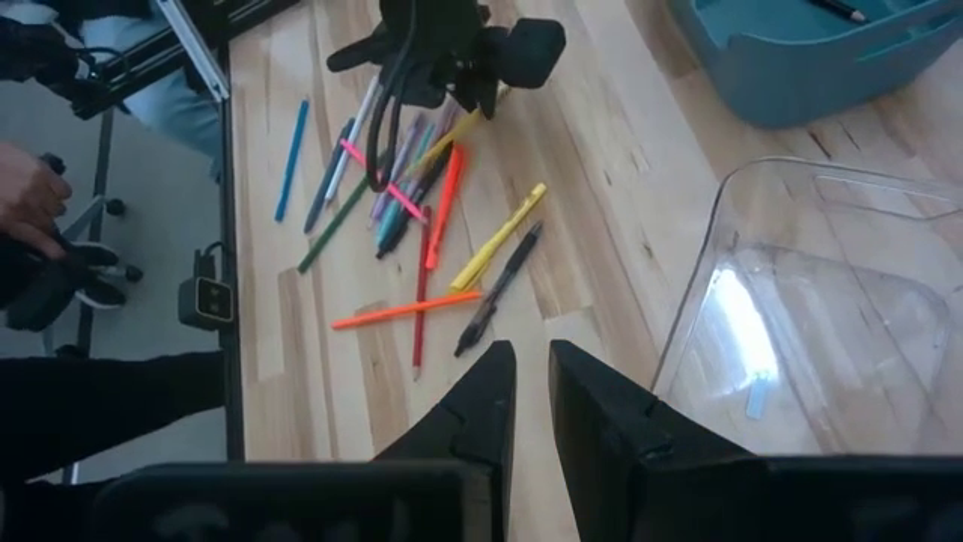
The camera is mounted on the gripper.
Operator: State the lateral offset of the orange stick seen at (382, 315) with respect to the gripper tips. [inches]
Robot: 4 in to the left
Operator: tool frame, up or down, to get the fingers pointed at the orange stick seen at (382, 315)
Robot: Down
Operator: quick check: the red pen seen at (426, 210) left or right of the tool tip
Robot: Left
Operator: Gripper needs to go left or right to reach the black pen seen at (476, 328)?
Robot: Left
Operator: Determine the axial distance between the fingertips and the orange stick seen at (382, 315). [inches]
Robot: Approximately 13 in
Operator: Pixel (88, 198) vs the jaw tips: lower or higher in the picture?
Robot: Higher
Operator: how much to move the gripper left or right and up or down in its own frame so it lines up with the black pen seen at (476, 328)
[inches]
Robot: 1 in to the left, 6 in down
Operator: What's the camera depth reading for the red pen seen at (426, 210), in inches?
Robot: Approximately 19 in
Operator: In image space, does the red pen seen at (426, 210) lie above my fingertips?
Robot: Yes
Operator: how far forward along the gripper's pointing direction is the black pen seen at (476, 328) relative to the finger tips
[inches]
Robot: Approximately 11 in
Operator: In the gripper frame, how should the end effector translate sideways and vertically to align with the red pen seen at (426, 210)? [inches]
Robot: 3 in to the left, 2 in down
